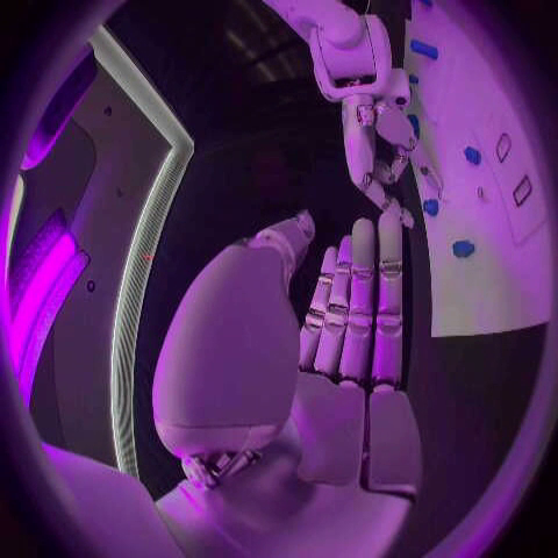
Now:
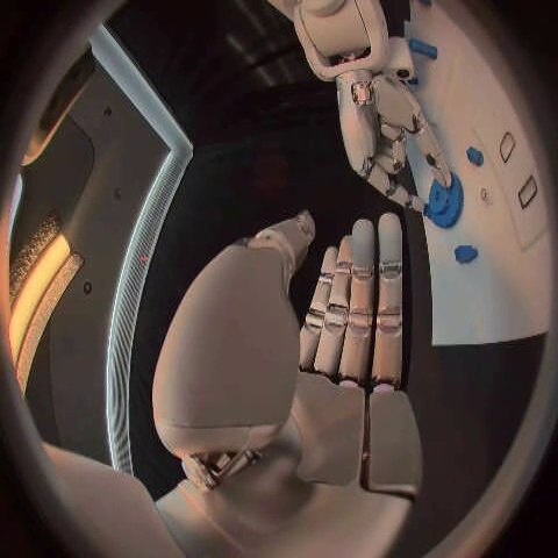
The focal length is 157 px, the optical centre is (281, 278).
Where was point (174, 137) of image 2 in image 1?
[176, 135]
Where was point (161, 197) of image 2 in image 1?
[162, 195]
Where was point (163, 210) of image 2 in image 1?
[164, 209]
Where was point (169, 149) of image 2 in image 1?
[170, 146]
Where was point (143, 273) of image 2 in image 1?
[146, 272]
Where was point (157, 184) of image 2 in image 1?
[158, 182]
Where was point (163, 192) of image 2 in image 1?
[164, 190]
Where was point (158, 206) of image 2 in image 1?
[159, 204]
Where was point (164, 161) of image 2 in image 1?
[165, 158]
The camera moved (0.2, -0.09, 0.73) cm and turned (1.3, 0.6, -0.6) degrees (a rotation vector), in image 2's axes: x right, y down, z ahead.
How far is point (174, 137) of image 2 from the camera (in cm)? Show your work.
Same point in image 1: (176, 135)
Lens distortion: too large to triangulate
Estimated depth ≈ 122.7 cm
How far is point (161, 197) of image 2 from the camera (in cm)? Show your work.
Same point in image 1: (162, 195)
Lens distortion: too large to triangulate
Estimated depth ≈ 113.9 cm
